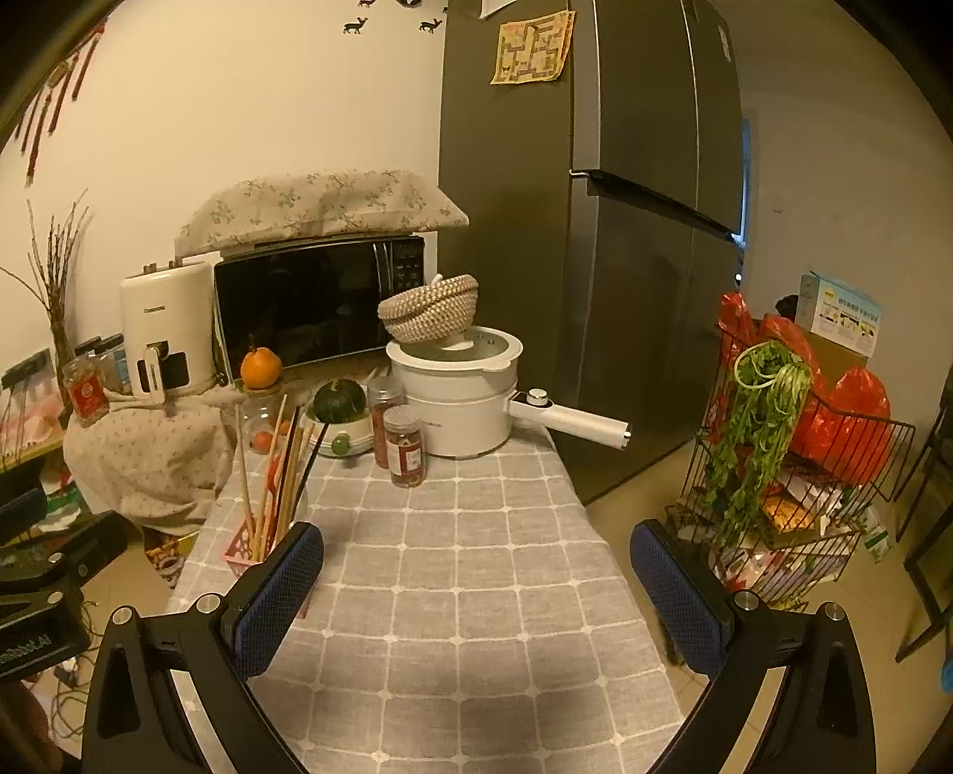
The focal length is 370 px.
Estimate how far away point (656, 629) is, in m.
0.614
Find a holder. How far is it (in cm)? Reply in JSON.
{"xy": [240, 550], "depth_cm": 32.4}
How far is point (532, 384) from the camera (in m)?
0.818
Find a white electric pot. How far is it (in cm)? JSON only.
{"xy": [470, 410], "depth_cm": 57.4}
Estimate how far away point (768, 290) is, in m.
1.919
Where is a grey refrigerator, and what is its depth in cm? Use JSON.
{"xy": [626, 237], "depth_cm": 60.5}
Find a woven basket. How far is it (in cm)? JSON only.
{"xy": [429, 306], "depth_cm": 54.3}
